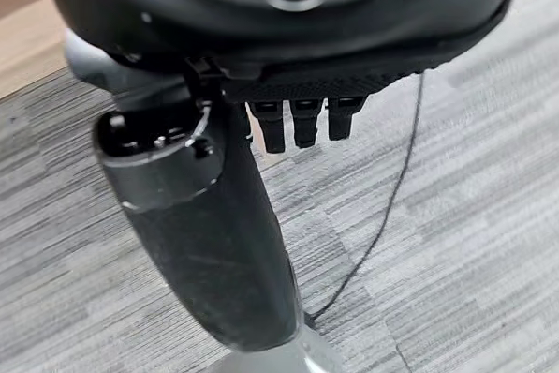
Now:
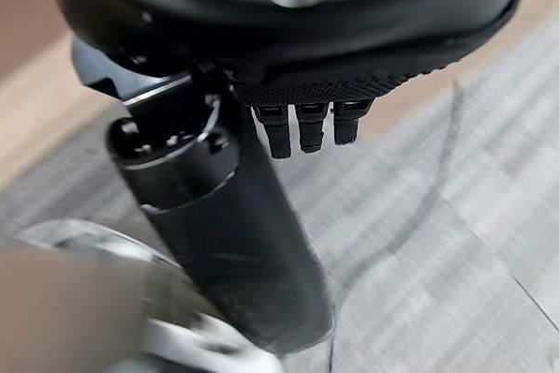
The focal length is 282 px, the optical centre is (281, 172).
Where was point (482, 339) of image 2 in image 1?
out of view
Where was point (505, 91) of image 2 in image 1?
[449, 147]
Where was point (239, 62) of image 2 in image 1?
on the gripper
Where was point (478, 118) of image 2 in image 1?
[408, 169]
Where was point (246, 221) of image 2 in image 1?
on the gripper
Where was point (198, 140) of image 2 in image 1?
moved
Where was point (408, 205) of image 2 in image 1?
[305, 242]
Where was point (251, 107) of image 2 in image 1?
on the gripper
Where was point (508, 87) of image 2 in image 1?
[455, 144]
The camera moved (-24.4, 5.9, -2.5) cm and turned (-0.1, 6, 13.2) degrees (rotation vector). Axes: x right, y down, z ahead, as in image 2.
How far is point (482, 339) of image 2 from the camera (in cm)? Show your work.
Match in image 1: out of view, so can't triangulate
Depth by eye: about 55.9 cm
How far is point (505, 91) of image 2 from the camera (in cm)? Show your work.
Match in image 1: (449, 147)
Lens distortion: small
Without the rotation = (449, 147) rotated by (0.1, -6, -13.2) degrees = (402, 115)
Disparity in x = 402 - 505 = -103 px
Pixels from centre = 402 - 281 = 121 px
Depth = (focal length * move right - pixels from centre * move ahead) / disparity = (282 * (-24.4) - 121 * (-2.5)) / (-103) = (-6880.8 - (-302.5)) / (-103) = -6578.3 / (-103) = 63.9 cm
